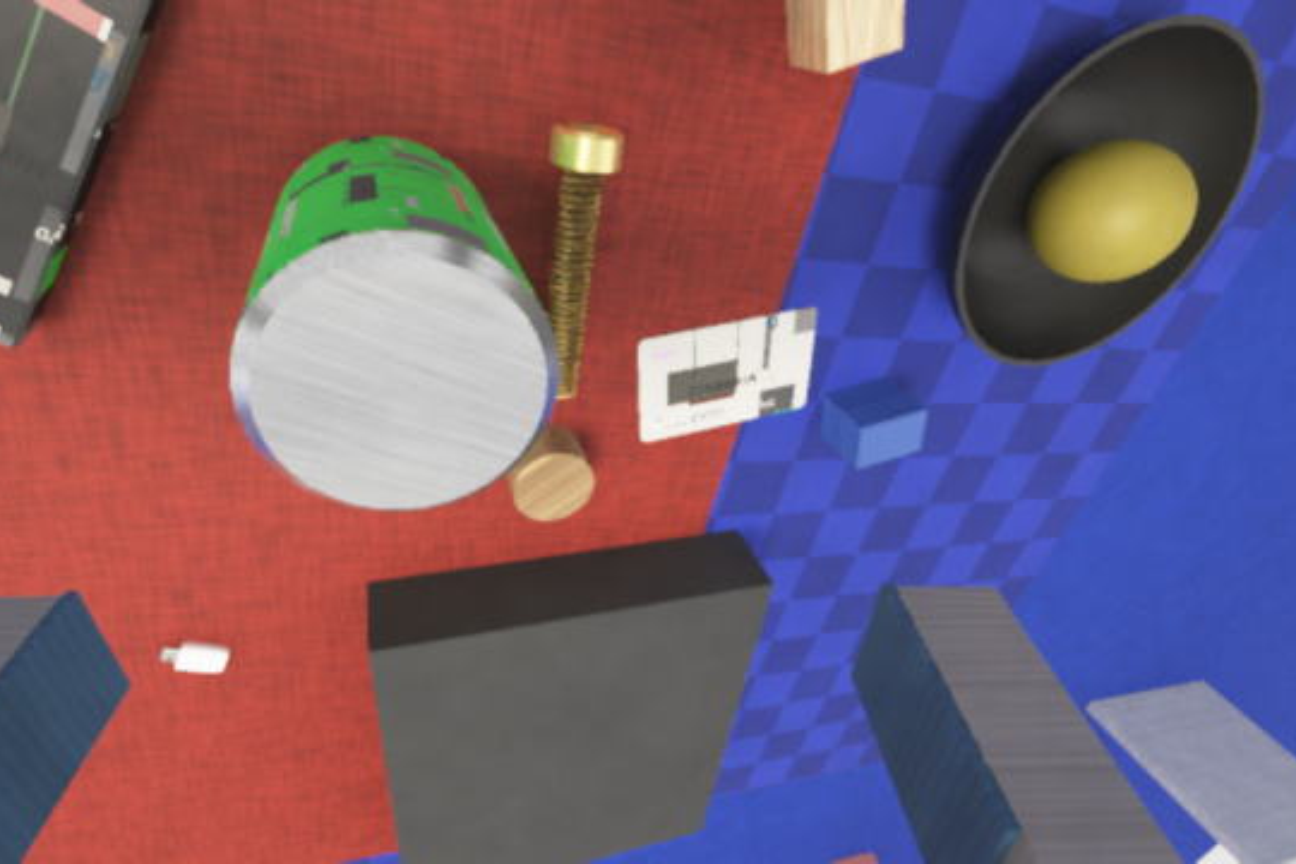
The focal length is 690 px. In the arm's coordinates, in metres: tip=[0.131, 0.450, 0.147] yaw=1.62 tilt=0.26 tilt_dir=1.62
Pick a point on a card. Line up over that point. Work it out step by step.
Card: pixel (723, 373)
Spot straight below the gripper: (438, 385)
Offset right in the image: about 0.132 m
Offset up in the image: about -0.074 m
Image right, in the arm's axes = (cos(yaw), sin(yaw)) = (cos(1.62), sin(1.62)) = (-0.049, 0.999)
Image up, in the arm's axes = (-sin(yaw), cos(yaw)) = (-0.999, -0.049)
Move = offset right * image right + offset up * image up = 0.132 * (-0.049, 0.999) + (-0.074) * (-0.999, -0.049) = (0.067, 0.135) m
New position = tip + move = (0.131, 0.450) + (0.067, 0.135) = (0.198, 0.585) m
Distance to move = sqrt(0.067^2 + 0.135^2) = 0.151 m
Lined up before moving (within 0.02 m)? 0.151 >= 0.02, so no
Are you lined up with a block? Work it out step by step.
Block: pixel (872, 421)
Spot straight below the gripper: (438, 385)
Offset right in the image: about 0.196 m
Offset up in the image: about -0.094 m
Image right, in the arm's axes = (cos(yaw), sin(yaw)) = (cos(1.62), sin(1.62)) = (-0.049, 0.999)
Image up, in the arm's axes = (-sin(yaw), cos(yaw)) = (-0.999, -0.049)
Move = offset right * image right + offset up * image up = 0.196 * (-0.049, 0.999) + (-0.094) * (-0.999, -0.049) = (0.084, 0.200) m
New position = tip + move = (0.131, 0.450) + (0.084, 0.200) = (0.215, 0.650) m
Distance to move = sqrt(0.084^2 + 0.200^2) = 0.217 m
Lined up (within 0.02 m)? 0.217 >= 0.02, so no
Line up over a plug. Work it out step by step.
Plug: pixel (198, 656)
Spot straight below the gripper: (438, 385)
Offset right in the image: about -0.120 m
Offset up in the image: about -0.181 m
Image right, in the arm's axes = (cos(yaw), sin(yaw)) = (cos(1.62), sin(1.62)) = (-0.049, 0.999)
Image up, in the arm's axes = (-sin(yaw), cos(yaw)) = (-0.999, -0.049)
Move = offset right * image right + offset up * image up = -0.120 * (-0.049, 0.999) + (-0.181) * (-0.999, -0.049) = (0.187, -0.111) m
New position = tip + move = (0.131, 0.450) + (0.187, -0.111) = (0.318, 0.339) m
Distance to move = sqrt(0.187^2 + (-0.111)^2) = 0.217 m
Lined up before moving (within 0.02 m)? 0.217 >= 0.02, so no
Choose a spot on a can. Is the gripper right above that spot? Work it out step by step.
Can: pixel (390, 334)
Spot straight below the gripper: (438, 385)
Offset right in the image: about -0.008 m
Offset up in the image: about 0.014 m
Image right, in the arm's axes = (cos(yaw), sin(yaw)) = (cos(1.62), sin(1.62)) = (-0.049, 0.999)
Image up, in the arm's axes = (-sin(yaw), cos(yaw)) = (-0.999, -0.049)
Move = offset right * image right + offset up * image up = -0.008 * (-0.049, 0.999) + 0.014 * (-0.999, -0.049) = (-0.014, -0.009) m
New position = tip + move = (0.131, 0.450) + (-0.014, -0.009) = (0.117, 0.441) m
Distance to move = sqrt((-0.014)^2 + (-0.009)^2) = 0.017 m
Lined up (within 0.02 m)? 0.017 < 0.02, so yes
